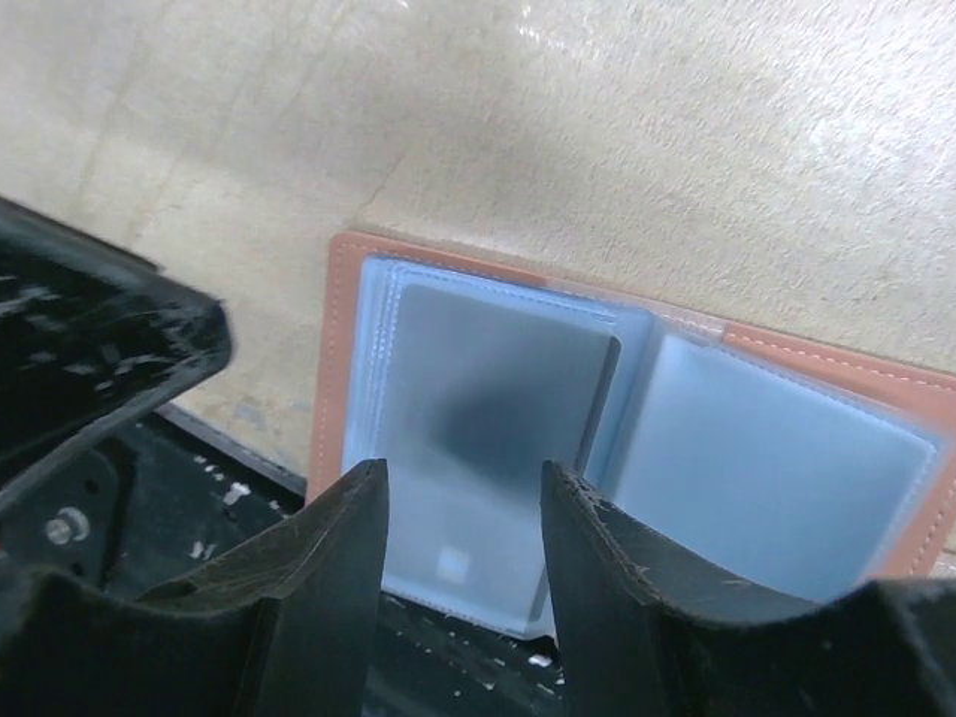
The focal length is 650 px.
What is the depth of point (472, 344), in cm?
15.9
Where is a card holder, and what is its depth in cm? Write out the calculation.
Position in the image: (513, 377)
Endpoints: (345, 425), (896, 535)
Size in the image = √((896 − 345)² + (535 − 425)²) = 562 px
Physical size ≈ 13.7 cm
Distance from the camera = focal length × physical size / size in the image = 650 × 13.7 / 562 = 15.8 cm
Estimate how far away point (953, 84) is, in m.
0.124
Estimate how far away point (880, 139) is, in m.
0.131
